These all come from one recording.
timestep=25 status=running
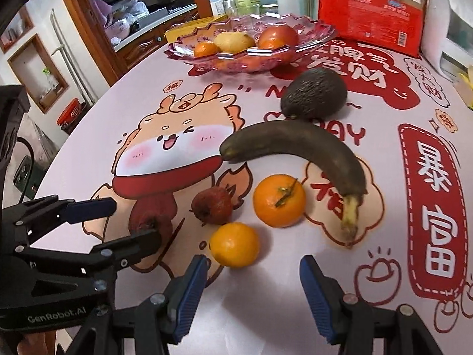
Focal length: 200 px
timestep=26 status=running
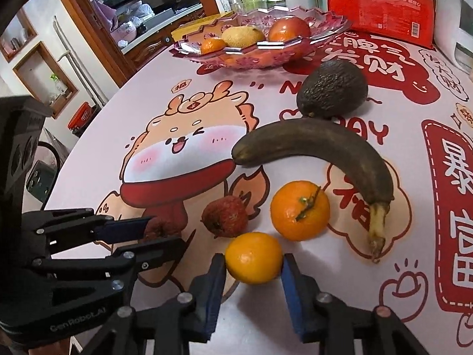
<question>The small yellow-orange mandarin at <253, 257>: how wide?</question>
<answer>3.3 centimeters</answer>
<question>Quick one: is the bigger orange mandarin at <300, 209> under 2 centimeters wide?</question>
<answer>No</answer>
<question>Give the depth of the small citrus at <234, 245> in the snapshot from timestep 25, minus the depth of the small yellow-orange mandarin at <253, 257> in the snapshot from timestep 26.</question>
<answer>2.3 centimeters</answer>
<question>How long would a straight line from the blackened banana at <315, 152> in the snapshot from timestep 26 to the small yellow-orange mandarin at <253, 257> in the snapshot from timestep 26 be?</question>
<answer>9.9 centimeters</answer>
